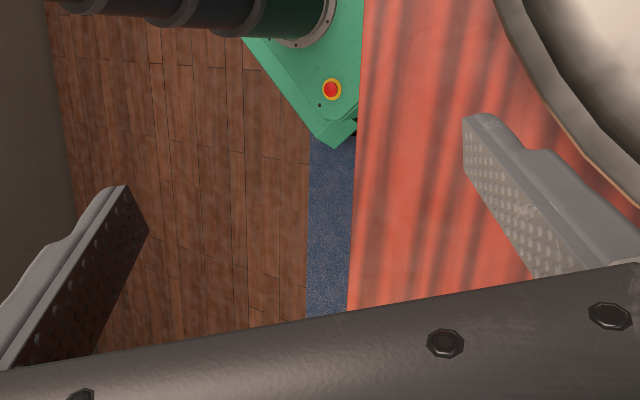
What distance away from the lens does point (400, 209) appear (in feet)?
1.385

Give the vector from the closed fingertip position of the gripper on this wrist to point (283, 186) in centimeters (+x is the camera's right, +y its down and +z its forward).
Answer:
(-10.8, -3.5, 128.2)

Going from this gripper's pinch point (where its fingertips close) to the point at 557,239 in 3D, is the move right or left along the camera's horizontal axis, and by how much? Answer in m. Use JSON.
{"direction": "right", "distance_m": 0.055}

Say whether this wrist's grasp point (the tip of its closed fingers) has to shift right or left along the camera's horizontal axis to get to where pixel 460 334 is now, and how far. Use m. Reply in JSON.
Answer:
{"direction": "right", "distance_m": 0.026}

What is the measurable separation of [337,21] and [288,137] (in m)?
0.486

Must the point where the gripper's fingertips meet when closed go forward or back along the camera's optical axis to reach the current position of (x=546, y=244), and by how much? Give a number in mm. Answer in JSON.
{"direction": "back", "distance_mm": 57}

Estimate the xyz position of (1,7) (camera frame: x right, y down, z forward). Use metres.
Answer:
(-1.177, -0.711, 1.670)

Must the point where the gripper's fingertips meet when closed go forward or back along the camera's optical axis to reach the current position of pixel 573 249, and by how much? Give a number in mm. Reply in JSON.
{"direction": "back", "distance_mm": 67}

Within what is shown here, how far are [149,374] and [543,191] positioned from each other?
88mm

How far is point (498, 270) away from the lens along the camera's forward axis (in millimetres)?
391

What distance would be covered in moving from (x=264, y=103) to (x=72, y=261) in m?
1.310

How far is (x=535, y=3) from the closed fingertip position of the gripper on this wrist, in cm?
25.6

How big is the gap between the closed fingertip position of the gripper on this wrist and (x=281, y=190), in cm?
129.6

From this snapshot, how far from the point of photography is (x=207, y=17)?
707mm

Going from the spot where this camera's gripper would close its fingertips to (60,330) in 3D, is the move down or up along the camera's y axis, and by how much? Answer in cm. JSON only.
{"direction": "down", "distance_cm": 3.8}

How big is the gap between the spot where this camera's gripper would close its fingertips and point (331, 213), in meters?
1.201

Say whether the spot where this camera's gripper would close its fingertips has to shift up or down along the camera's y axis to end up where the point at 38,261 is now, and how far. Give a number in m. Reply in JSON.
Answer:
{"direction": "down", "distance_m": 0.024}

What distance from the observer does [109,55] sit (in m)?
1.680

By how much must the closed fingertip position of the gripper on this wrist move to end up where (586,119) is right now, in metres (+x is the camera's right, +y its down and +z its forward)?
(0.182, -0.045, 0.143)

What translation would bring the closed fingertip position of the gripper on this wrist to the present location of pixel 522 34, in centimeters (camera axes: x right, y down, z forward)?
(14.2, -10.1, 14.6)
